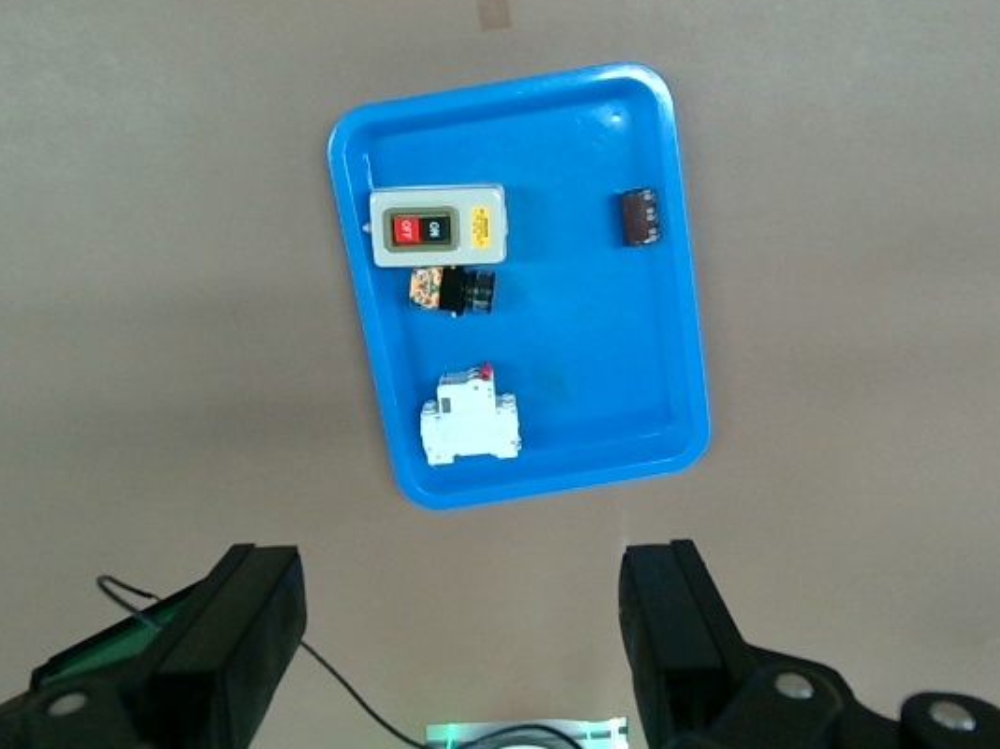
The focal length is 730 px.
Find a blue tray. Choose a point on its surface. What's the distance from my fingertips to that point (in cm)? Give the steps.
Where the fingertips would meet: pixel (463, 582), depth ≈ 16.4 cm
Blue tray: pixel (591, 337), depth ≈ 60.4 cm
Ahead = object depth - fingertip depth = 60.4 - 16.4 = 44.0 cm
Right of the fingertips ≈ 7.9 cm
Down from the fingertips ≈ -3.9 cm
Distance = √(ahead² + right² + down²) = √(44.0² + 7.9² + (-3.9)²) = 44.9 cm
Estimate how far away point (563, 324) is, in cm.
60.1
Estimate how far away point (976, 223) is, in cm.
59.0
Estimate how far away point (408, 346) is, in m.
0.599
